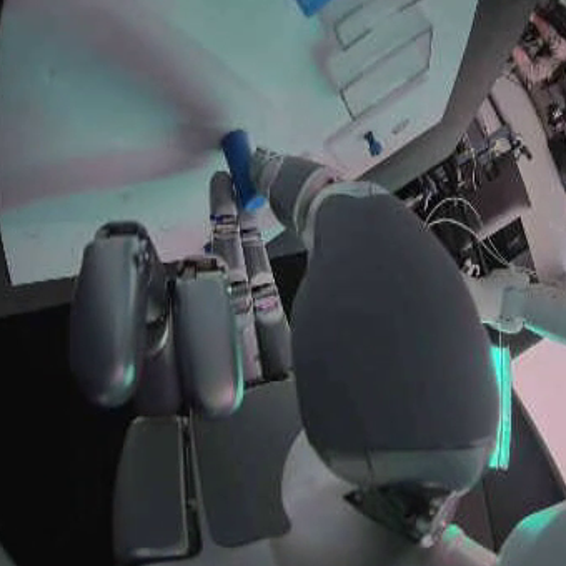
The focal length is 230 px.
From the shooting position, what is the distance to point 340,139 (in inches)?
7.33

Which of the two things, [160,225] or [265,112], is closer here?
[265,112]

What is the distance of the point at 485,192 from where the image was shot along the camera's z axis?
1051mm

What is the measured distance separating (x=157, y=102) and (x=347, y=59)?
0.330ft

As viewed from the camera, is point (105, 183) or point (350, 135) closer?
point (105, 183)

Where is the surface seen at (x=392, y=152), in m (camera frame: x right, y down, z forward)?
(0.166, -0.158, 0.291)

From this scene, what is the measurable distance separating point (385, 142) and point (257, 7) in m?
0.226

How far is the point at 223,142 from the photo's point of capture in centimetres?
13.1

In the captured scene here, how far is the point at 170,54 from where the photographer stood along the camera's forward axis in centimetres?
6.7

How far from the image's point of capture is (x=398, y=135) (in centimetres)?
23.8

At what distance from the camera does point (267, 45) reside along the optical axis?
8.3 centimetres

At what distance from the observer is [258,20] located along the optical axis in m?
0.070

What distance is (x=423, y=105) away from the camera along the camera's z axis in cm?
18.6

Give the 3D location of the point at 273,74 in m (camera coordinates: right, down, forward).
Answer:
(-0.007, -0.091, 0.101)

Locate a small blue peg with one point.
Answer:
(238,167)

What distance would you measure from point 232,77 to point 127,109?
54 mm

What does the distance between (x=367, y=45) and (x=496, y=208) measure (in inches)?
64.62
